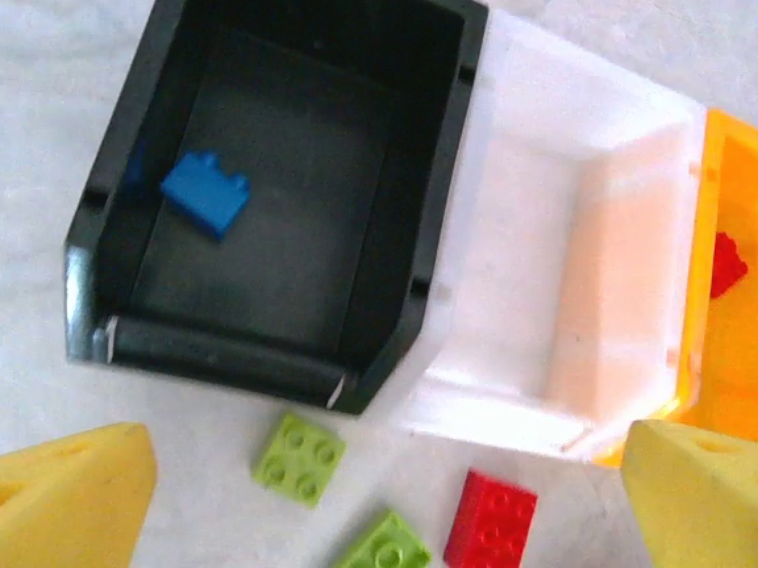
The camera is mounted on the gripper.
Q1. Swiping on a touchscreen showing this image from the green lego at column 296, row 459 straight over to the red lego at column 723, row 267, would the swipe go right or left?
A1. Right

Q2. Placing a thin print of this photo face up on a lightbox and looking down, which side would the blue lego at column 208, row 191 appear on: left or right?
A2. Left

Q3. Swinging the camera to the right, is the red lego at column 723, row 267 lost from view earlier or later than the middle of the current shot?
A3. Later

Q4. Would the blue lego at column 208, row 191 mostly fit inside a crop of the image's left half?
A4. Yes

